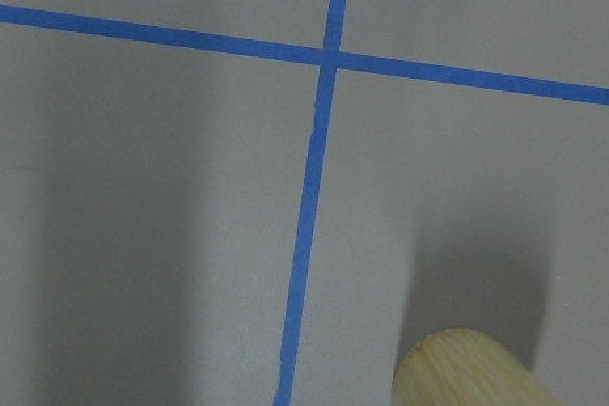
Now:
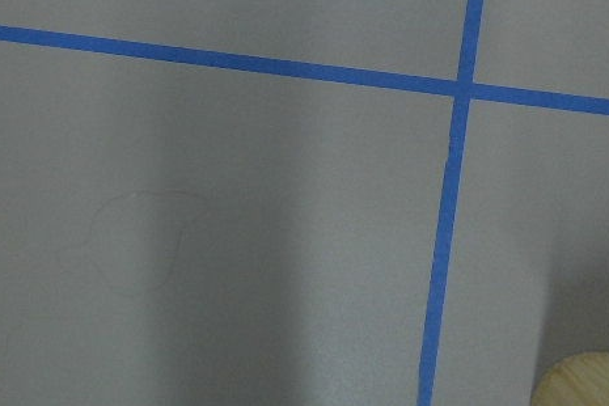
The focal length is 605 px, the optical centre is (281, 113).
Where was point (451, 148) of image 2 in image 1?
[316, 120]
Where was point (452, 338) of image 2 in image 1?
[315, 318]
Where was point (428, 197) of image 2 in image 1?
[292, 171]
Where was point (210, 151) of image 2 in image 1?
[56, 123]
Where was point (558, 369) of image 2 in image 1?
[420, 348]
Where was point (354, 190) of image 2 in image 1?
[214, 165]
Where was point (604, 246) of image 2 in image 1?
[468, 221]
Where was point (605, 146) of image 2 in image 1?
[471, 118]
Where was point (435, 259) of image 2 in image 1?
[298, 237]
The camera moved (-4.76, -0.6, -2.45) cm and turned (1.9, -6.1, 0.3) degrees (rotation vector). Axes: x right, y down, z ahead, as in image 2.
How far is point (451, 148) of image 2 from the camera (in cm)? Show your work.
Same point in image 1: (316, 120)
Lens distortion: small
Without the rotation = (316, 120) rotated by (-1.9, 6.1, -0.3) degrees = (381, 140)
Disparity in x = 381 - 451 = -70 px
Pixels from centre = 381 - 281 = 100 px
Depth = (focal length · move right - pixels from centre · move ahead) / disparity = (605 · (-4.76) - 100 · (-2.45)) / (-70) = (-2879.8 - (-245)) / (-70) = -2634.8 / (-70) = 37.6 cm
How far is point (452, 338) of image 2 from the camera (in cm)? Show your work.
Same point in image 1: (315, 318)
Lens distortion: small
Without the rotation = (315, 318) rotated by (-1.9, 6.1, -0.3) degrees = (382, 343)
Disparity in x = 382 - 452 = -70 px
Pixels from centre = 382 - 281 = 101 px
Depth = (focal length · move right - pixels from centre · move ahead) / disparity = (605 · (-4.76) - 101 · (-2.45)) / (-70) = (-2879.8 - (-247.45)) / (-70) = -2632.35 / (-70) = 37.6 cm
